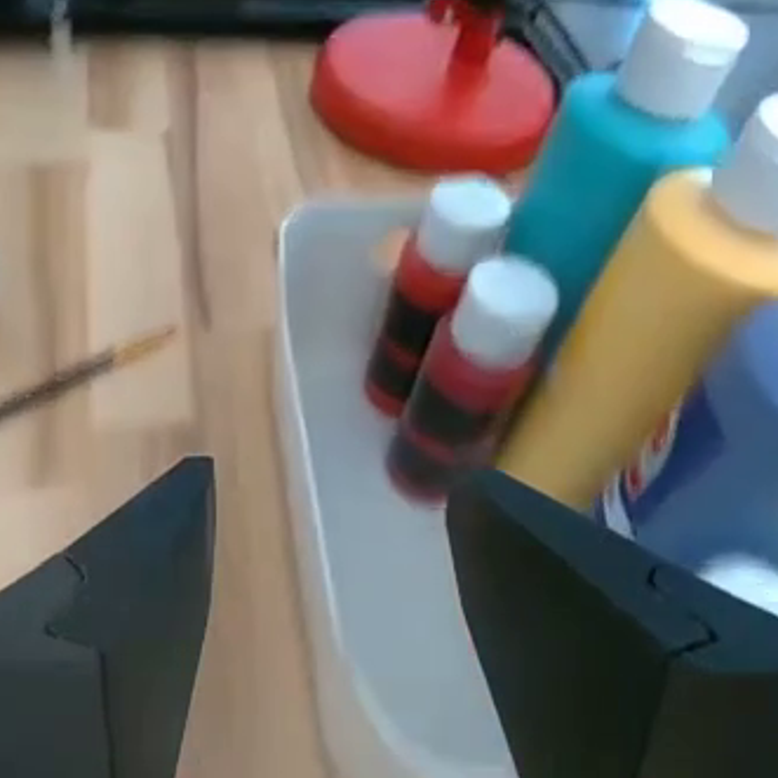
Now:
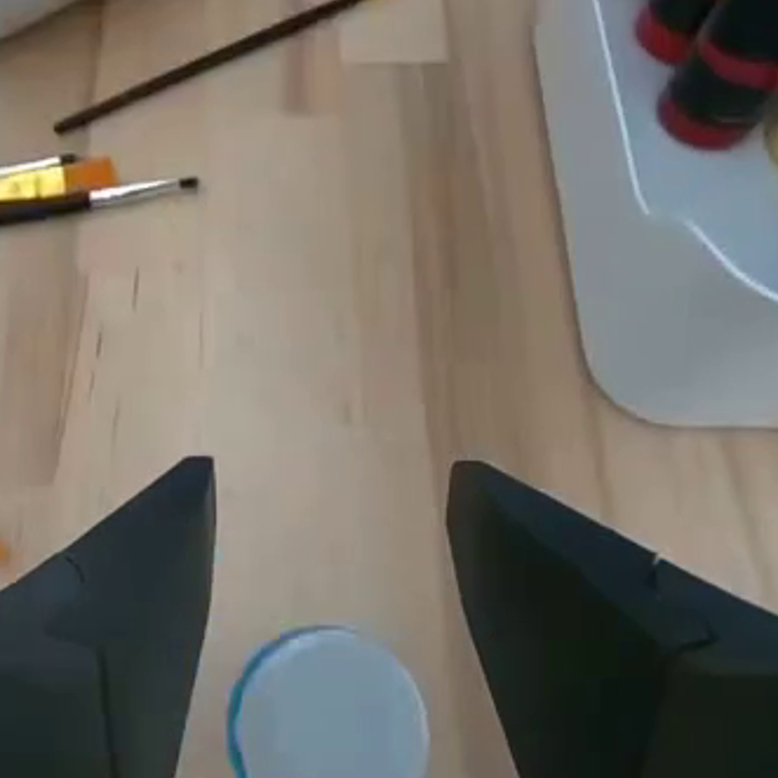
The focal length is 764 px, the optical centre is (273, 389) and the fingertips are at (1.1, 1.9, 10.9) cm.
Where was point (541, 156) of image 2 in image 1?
[281, 526]
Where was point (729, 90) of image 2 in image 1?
[433, 463]
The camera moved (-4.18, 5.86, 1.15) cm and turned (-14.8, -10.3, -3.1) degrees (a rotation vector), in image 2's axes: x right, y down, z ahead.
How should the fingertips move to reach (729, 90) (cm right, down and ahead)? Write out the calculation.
Match in image 1: (433, 463)
Lens distortion: small
Without the rotation = (433, 463) rotated by (14.8, 10.3, 3.1) degrees = (587, 276)
Parallax in y = 276 − 90 = 186 px
Pixels from centre = 276 − 389 = -113 px
Depth = (focal length × move down − pixels from centre × move ahead) ÷ parallax = (764 × 5.86 − (-113) × 1.15) ÷ 186 = (4477.04 − (-129.95)) ÷ 186 = 4606.99 ÷ 186 = 24.8 cm
Right of the camera ≈ 15.0 cm
Down from the camera ≈ -9.8 cm
Offset = (right, down, depth) − fingertips = (15.0, -9.8, 24.8) − (1.1, 1.9, 10.9) = (13.9, -11.7, 13.9) cm
If I closed now, would that point be between the fingertips? no
